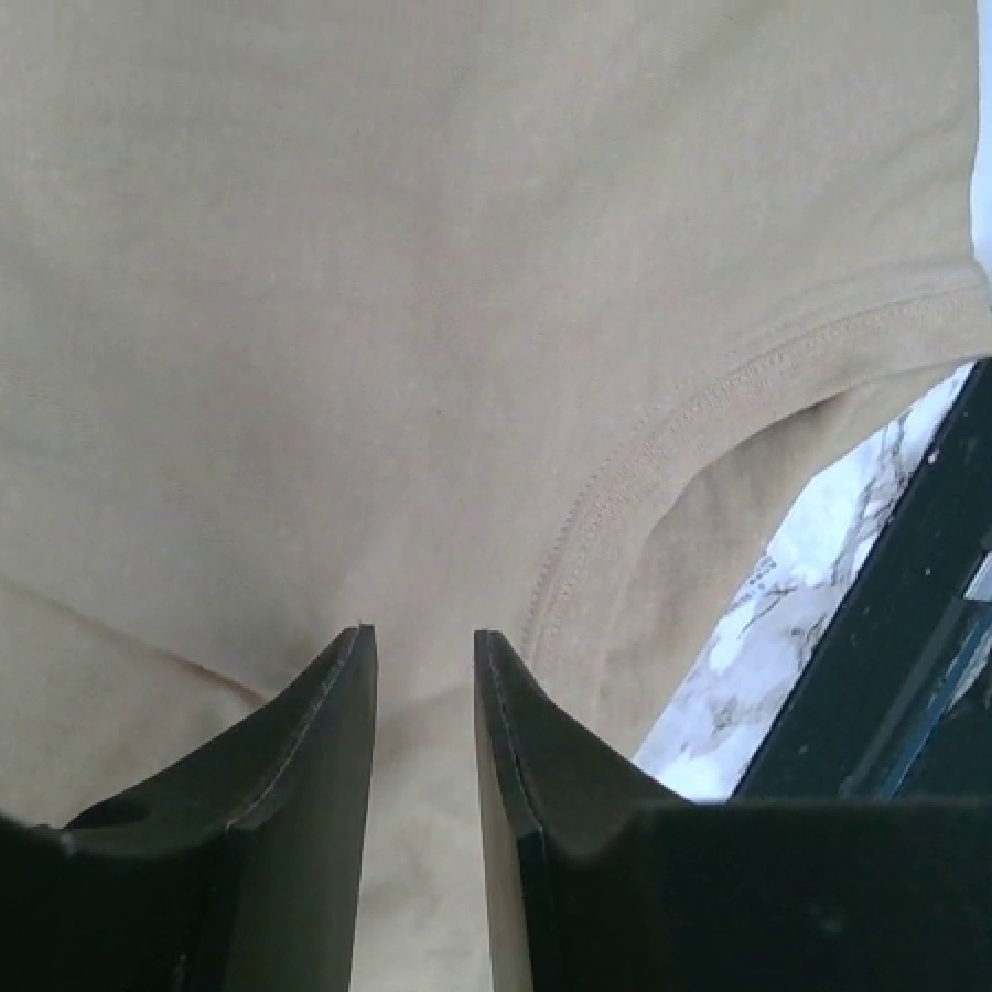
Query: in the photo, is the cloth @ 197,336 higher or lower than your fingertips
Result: Higher
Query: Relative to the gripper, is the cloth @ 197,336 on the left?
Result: Yep
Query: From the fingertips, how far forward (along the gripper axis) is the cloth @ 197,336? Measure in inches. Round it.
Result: 2 inches
